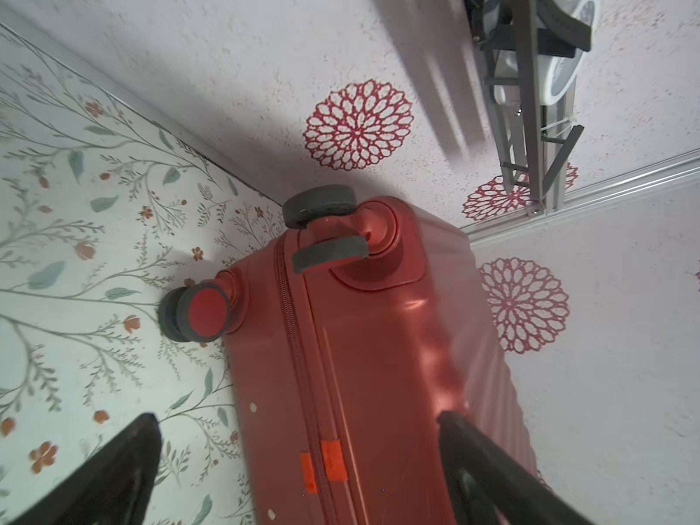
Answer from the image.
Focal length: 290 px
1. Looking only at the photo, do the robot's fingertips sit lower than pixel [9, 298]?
yes
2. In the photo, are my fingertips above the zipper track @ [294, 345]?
no
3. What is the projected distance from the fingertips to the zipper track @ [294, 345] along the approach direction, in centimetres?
14
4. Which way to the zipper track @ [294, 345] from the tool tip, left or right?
left
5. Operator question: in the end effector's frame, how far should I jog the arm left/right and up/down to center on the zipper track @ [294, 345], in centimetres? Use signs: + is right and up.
-1, -10
